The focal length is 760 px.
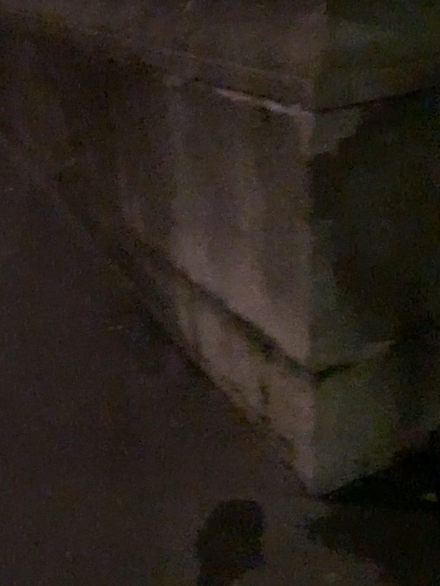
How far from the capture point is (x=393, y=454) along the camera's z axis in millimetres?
1840

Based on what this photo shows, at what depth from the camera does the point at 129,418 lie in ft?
6.73

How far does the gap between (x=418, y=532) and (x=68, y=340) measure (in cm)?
124

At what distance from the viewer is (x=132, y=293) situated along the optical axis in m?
2.59

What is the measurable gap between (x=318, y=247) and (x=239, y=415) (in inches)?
25.2

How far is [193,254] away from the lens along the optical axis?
201 centimetres

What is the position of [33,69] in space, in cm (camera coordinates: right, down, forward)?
(-75, -89, 304)

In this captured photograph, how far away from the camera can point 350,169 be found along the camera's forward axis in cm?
149

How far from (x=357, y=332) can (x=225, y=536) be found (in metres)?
0.54

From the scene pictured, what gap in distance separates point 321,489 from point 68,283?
1.33 metres

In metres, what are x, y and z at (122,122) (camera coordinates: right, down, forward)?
(-0.29, -0.51, 2.28)

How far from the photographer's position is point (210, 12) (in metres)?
1.72

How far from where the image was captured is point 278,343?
1735 mm

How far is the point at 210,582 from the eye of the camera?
1565 millimetres

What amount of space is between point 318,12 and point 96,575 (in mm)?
1228

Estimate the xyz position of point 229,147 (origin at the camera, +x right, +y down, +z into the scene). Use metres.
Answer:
(0.02, -0.33, 1.71)

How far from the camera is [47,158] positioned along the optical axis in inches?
126
